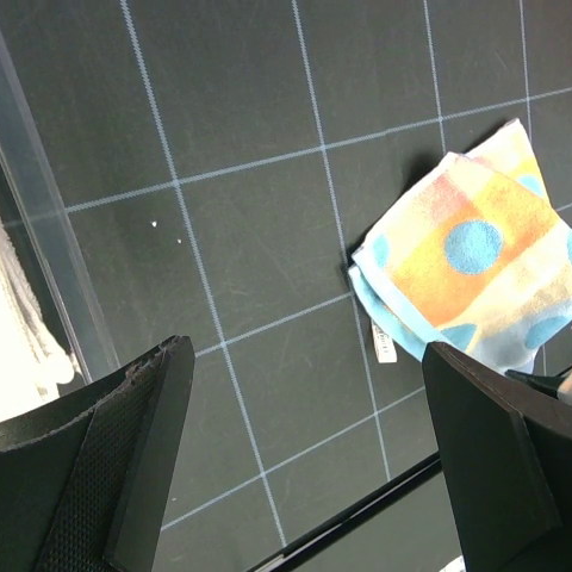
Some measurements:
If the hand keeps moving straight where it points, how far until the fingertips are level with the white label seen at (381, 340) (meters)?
Looks like 0.127m.
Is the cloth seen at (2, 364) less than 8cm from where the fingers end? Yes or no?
no
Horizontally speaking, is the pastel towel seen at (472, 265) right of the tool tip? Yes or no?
yes
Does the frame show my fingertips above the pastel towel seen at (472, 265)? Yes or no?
No.
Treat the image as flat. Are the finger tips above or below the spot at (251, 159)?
In the image, the finger tips are below the spot at (251, 159).
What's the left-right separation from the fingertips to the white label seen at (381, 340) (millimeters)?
It's 56mm right.
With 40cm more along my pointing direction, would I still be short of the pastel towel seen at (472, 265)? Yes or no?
no
